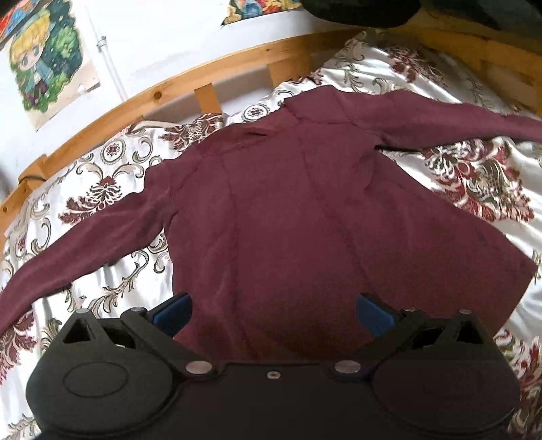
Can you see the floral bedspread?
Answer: yes
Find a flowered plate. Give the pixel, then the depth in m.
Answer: can't see any flowered plate
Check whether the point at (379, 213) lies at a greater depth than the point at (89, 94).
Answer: no
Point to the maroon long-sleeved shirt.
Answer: (278, 209)
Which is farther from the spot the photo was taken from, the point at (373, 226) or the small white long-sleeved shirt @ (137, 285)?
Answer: not in this picture
